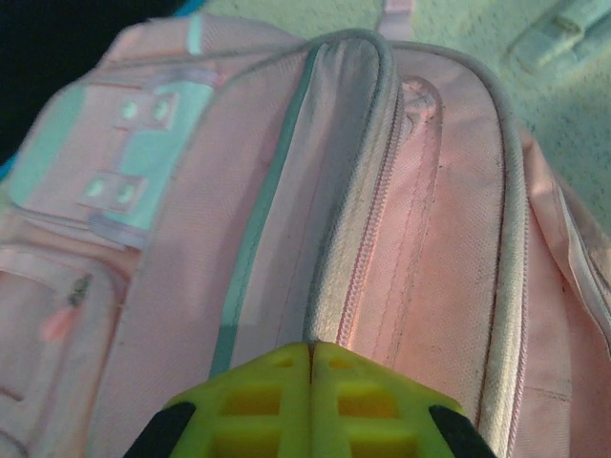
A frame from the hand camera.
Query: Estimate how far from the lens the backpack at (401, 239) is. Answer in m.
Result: Approx. 0.136 m.
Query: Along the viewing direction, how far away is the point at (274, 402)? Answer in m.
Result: Approx. 0.071 m.
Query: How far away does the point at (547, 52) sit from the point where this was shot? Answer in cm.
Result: Approx. 28.0 cm.
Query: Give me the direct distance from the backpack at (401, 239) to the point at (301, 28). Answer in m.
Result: Approx. 0.300 m.
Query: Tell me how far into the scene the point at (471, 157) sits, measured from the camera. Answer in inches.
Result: Approx. 5.5 in.
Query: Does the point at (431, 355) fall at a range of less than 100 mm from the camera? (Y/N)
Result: N.
